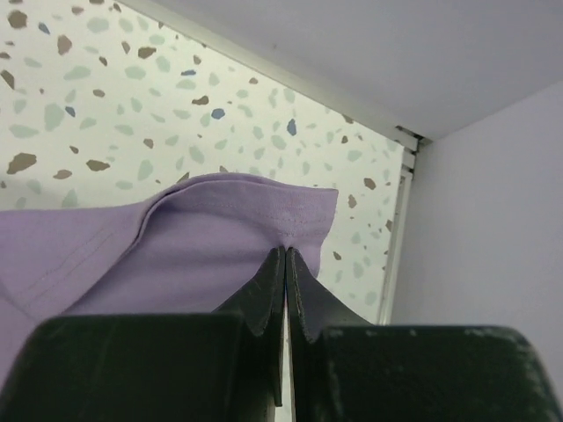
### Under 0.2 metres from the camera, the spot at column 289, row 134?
no

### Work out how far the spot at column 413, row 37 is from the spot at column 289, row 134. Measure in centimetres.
16.5 centimetres

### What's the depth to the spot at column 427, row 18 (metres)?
0.330 metres

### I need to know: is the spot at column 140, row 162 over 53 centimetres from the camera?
no

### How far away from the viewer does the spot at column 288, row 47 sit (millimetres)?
410 millimetres

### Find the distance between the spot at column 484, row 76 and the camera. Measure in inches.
14.9 inches

